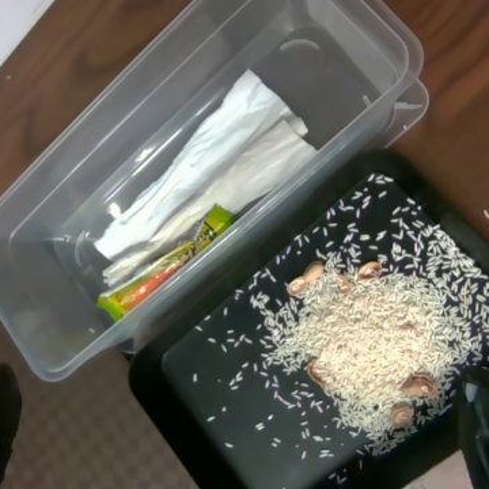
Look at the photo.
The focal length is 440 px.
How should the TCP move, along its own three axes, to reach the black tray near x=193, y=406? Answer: left by 3.3 cm, down by 21.0 cm and forward by 20.9 cm
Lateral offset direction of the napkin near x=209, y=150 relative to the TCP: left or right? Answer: left
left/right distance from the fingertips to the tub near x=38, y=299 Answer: left by 15.1 cm
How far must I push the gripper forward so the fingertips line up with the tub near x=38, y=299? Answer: 22.0 cm
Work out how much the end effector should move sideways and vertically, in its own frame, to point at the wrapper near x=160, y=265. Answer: left by 5.8 cm and down by 9.4 cm
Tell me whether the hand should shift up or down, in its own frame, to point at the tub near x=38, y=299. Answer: down
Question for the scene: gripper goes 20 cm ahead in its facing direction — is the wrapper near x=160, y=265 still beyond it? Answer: yes
